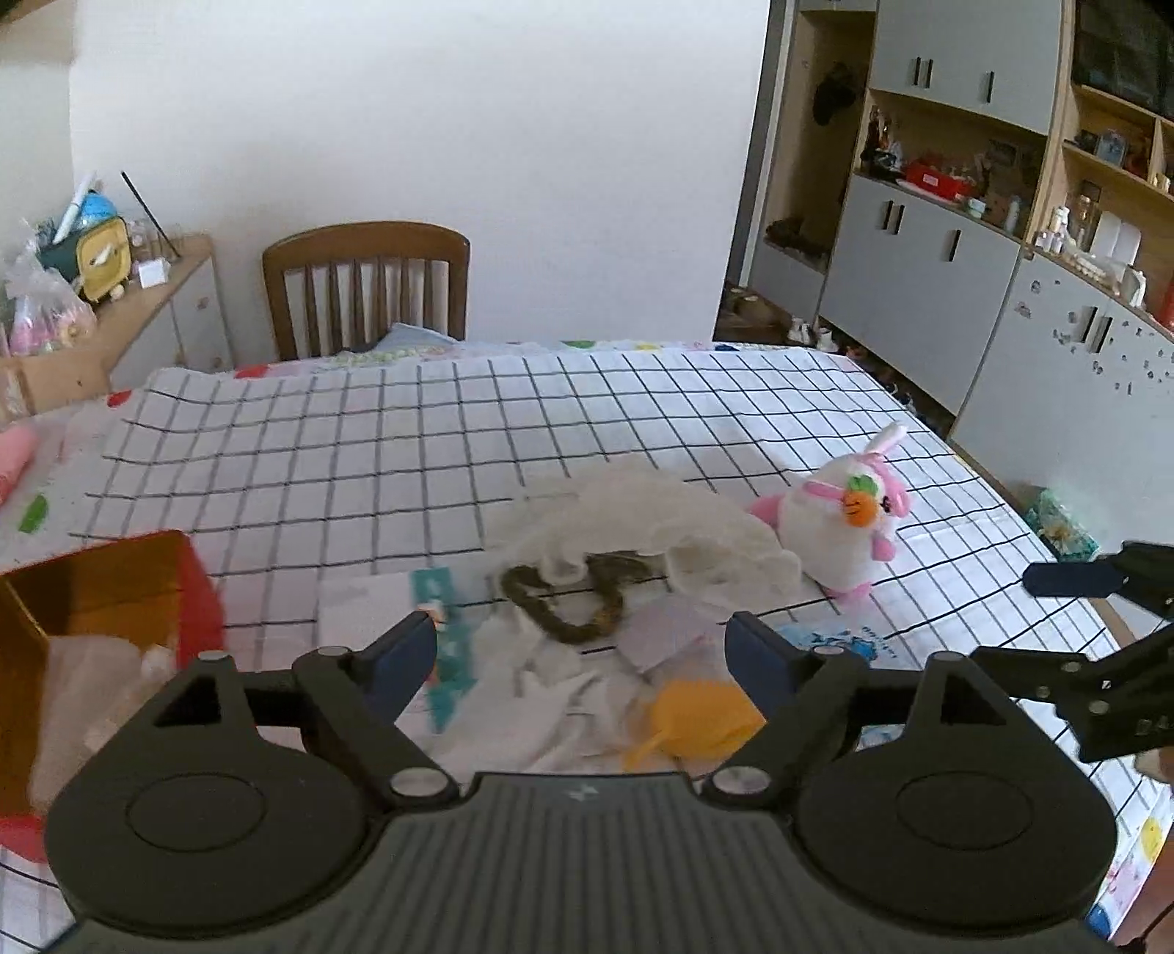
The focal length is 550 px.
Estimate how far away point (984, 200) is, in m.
1.590
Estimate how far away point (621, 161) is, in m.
1.113
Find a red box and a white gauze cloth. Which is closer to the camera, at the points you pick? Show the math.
Red box: at (919, 173), depth ≈ 179.1 cm
White gauze cloth: at (723, 558), depth ≈ 34.2 cm
Compare the depths: 34.2 < 179.1
Closer: white gauze cloth
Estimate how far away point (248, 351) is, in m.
1.091
